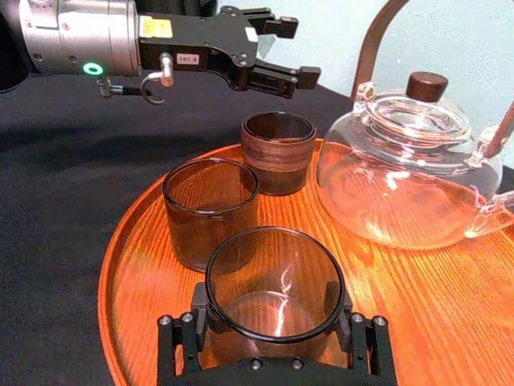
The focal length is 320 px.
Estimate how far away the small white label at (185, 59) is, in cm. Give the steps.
Real size ≈ 1.9 cm
Endpoints: (176, 59), (199, 59)
Size in pixels = 199 - 176 = 23 px
Depth = focal length × real size / size in pixels = 320 × 1.9 / 23 = 26.4 cm
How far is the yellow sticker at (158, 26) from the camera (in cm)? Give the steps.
Real size ≈ 2.5 cm
Endpoints: (140, 26), (171, 27)
Size in pixels = √((171 - 140)² + (27 - 26)²) = 31 px
Depth = focal length × real size / size in pixels = 320 × 2.5 / 31 = 25.8 cm
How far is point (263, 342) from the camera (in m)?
0.146
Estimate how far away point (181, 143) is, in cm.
39.5
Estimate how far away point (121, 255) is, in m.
0.239
